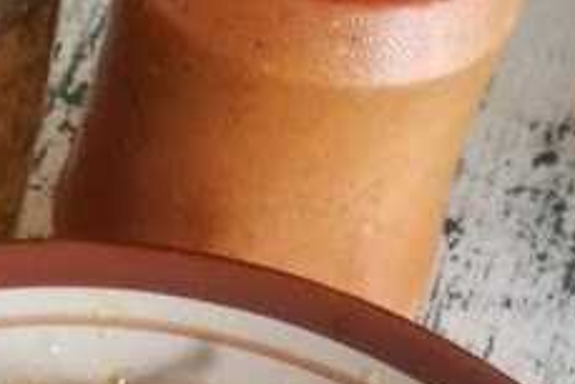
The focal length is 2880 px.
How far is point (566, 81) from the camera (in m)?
0.585
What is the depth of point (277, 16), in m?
0.434
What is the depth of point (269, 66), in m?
0.438
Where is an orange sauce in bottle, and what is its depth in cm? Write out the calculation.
Location: (282, 109)
Edge pixels: (96, 89), (468, 129)
Size in the image = √((468 - 96)² + (129 - 89)²) = 374 px
Physical size ≈ 5.9 cm
Distance = focal length × physical size / size in the image = 2880 × 5.9 / 374 = 45.4 cm
